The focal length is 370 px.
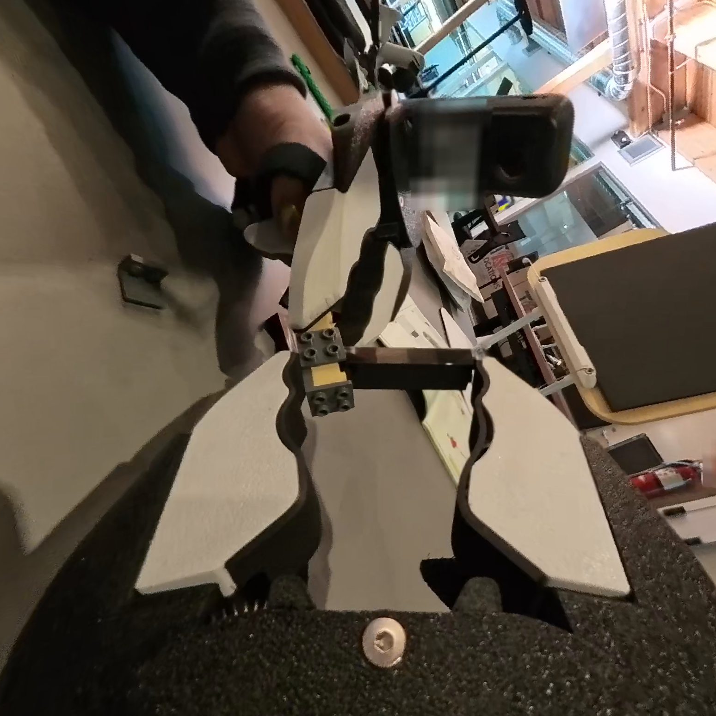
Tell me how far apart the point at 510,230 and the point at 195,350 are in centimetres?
419.5

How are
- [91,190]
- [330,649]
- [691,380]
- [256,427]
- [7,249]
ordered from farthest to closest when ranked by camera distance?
1. [691,380]
2. [91,190]
3. [7,249]
4. [256,427]
5. [330,649]

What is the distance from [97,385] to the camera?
0.451 feet

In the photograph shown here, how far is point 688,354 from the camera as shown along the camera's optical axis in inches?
17.97

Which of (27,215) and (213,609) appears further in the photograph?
(27,215)

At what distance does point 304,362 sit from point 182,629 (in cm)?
8.8

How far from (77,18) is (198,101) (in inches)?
2.81

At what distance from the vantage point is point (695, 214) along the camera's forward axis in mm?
3943

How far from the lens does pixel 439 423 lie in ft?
1.295

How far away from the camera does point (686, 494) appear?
1884 mm

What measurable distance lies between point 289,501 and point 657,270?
0.692m

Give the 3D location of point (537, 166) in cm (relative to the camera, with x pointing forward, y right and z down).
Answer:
(19.2, 9.3, -9.7)

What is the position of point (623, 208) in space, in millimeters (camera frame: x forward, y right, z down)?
(4796, 3527, -1941)

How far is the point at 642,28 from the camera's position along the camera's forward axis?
3.950 metres

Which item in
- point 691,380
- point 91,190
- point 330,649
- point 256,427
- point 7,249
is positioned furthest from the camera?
point 691,380

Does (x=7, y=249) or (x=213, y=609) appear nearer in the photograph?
(x=213, y=609)

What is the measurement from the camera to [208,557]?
0.063 m

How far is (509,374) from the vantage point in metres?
0.110

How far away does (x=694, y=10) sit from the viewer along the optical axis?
3.806m

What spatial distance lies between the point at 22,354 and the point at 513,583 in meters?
0.150

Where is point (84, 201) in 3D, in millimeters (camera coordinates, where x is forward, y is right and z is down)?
(169, -111, -63)

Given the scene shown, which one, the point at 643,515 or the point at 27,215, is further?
the point at 27,215

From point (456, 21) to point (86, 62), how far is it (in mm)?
6735
